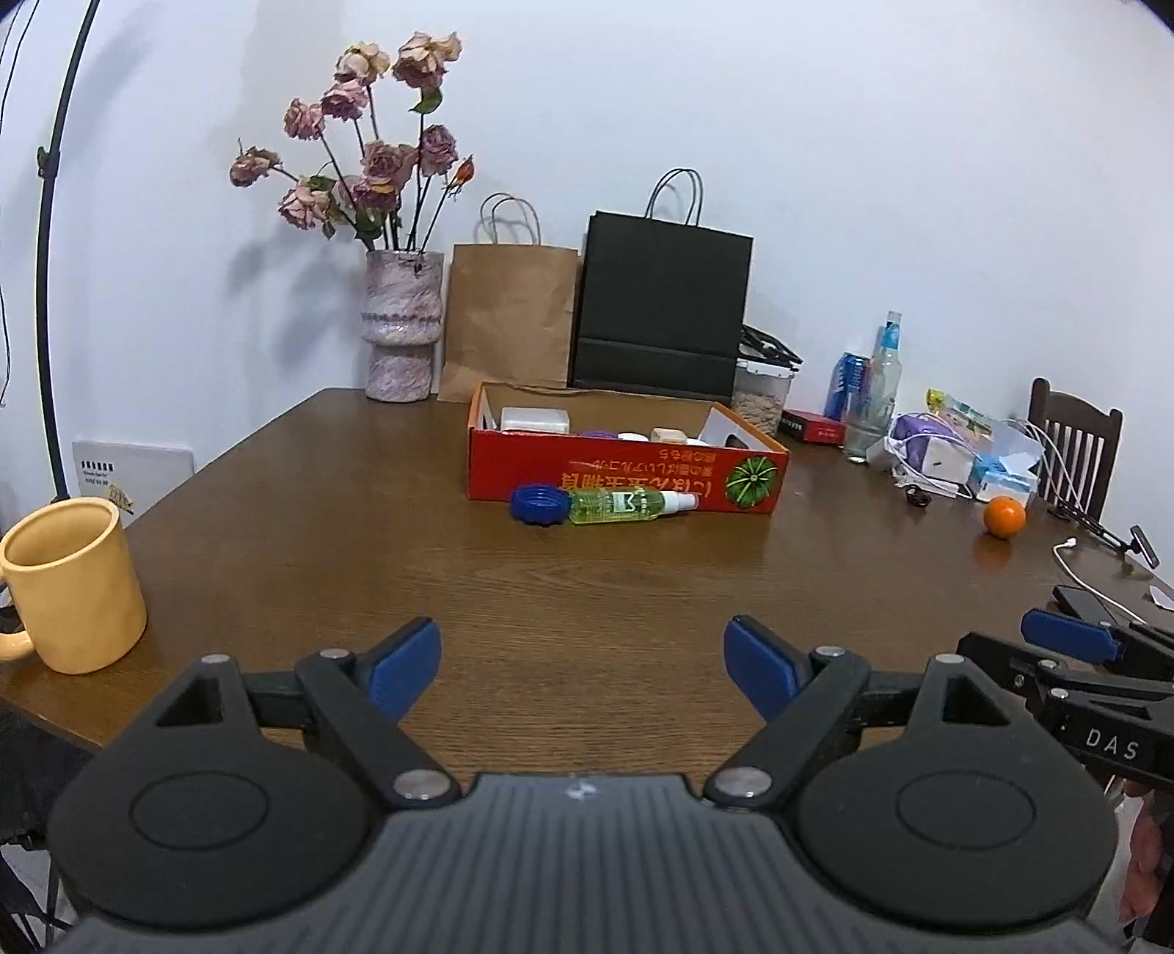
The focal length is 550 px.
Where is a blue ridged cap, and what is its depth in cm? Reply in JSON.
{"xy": [544, 505], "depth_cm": 48.6}
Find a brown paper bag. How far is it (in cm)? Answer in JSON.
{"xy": [511, 296], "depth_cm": 83.6}
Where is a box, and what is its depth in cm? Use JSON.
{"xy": [735, 475], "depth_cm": 55.2}
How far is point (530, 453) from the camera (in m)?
0.512
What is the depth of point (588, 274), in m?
0.790
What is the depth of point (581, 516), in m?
0.497
